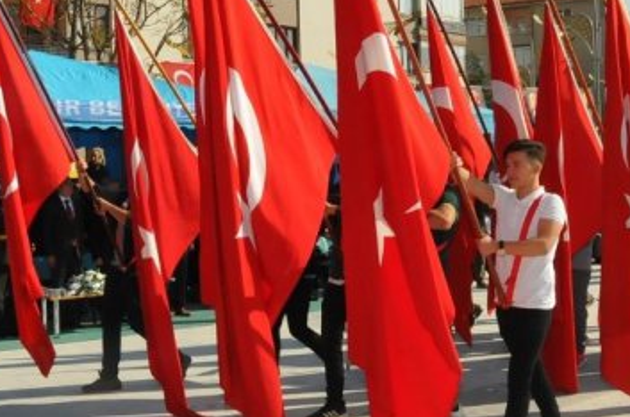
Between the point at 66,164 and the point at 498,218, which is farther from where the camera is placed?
the point at 66,164

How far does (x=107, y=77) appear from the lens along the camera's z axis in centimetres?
1289

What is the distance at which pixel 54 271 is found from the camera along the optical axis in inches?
461

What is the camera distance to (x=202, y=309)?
44.0 feet

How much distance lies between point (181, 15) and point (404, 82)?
2148cm

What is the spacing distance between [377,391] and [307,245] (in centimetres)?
89

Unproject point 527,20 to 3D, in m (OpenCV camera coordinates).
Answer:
(14.29, -12.68, 64.15)

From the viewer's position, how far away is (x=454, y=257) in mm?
8346

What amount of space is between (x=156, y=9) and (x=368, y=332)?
58.4 ft

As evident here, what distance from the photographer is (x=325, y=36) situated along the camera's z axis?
41694mm

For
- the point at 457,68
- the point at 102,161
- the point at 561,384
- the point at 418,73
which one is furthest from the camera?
the point at 102,161

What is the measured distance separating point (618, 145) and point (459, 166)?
6.95 feet

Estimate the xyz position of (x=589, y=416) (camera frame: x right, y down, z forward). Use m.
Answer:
(1.92, 1.45, 6.76)

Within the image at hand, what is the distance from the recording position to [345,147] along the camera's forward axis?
5238 mm

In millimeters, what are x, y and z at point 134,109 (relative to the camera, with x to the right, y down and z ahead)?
(-1341, -738, 7108)

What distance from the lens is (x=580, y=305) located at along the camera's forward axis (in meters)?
8.39

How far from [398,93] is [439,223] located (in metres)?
0.81

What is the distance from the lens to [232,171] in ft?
17.4

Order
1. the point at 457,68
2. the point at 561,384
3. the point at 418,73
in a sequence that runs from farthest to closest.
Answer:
1. the point at 457,68
2. the point at 561,384
3. the point at 418,73

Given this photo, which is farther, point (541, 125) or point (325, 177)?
point (541, 125)

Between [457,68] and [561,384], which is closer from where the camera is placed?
[561,384]

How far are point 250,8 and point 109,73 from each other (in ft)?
25.7

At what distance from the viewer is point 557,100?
7674mm
